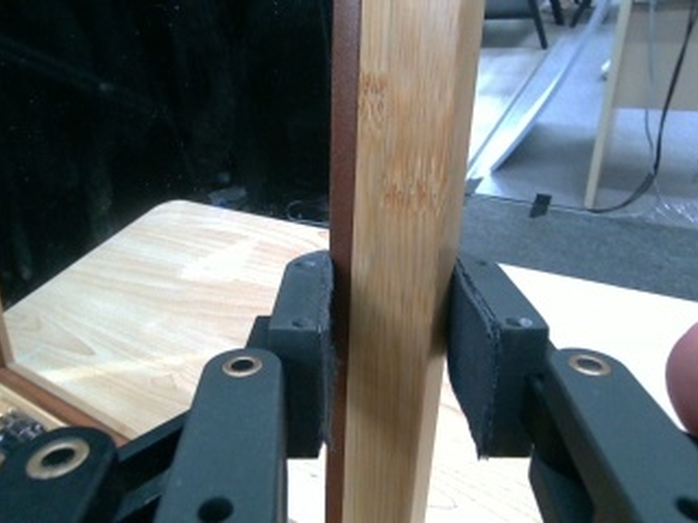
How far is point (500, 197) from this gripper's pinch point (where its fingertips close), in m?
1.61

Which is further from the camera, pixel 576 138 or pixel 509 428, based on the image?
pixel 576 138

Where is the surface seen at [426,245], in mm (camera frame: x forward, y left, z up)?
(83, -13, 3)

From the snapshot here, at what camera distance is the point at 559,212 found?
1.50m

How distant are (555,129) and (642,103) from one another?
680 mm

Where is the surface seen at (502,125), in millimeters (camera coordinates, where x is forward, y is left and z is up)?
(2045, -665, 590)

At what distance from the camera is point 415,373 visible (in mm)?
89

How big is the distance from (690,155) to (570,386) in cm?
196.5

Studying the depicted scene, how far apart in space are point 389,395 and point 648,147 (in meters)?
1.94

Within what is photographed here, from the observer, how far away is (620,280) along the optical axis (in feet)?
4.05

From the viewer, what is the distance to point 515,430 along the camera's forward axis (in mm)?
75

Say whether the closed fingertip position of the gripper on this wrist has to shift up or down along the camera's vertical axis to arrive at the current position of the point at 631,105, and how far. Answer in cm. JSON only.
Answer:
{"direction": "up", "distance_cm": 43.2}

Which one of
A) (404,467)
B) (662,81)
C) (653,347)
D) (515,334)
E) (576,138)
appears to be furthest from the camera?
(576,138)

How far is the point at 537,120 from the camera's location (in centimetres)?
201.1

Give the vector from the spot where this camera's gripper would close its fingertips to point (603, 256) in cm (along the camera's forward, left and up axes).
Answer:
(119.9, -69.8, 2.2)

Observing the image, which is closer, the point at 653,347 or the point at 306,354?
the point at 306,354

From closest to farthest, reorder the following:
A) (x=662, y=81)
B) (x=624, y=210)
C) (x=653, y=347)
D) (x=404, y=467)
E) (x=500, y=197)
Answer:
1. (x=404, y=467)
2. (x=653, y=347)
3. (x=662, y=81)
4. (x=624, y=210)
5. (x=500, y=197)

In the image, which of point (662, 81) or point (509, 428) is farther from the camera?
point (662, 81)

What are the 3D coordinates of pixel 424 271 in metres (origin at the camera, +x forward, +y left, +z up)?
(0.084, -0.013, -0.002)

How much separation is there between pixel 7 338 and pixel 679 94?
1490 millimetres

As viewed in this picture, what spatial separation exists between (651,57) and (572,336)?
1.23m

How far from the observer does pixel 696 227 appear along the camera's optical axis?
1.34 meters

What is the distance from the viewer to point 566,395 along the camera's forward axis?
0.207ft

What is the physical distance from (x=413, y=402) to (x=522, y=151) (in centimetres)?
192.8

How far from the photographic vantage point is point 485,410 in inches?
2.97

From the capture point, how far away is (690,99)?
1.21m

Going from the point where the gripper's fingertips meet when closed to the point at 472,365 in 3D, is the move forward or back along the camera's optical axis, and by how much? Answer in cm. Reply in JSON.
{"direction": "back", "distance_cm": 3.2}
